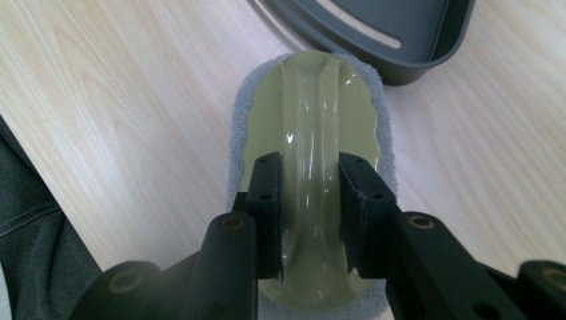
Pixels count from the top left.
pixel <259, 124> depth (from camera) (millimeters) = 115
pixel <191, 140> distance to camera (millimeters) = 212
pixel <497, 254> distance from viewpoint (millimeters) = 207
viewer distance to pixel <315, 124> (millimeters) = 95
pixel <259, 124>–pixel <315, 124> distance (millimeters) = 28
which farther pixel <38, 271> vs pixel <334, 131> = pixel <38, 271>
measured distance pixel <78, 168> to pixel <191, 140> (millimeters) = 88
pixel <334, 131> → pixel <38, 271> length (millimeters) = 353
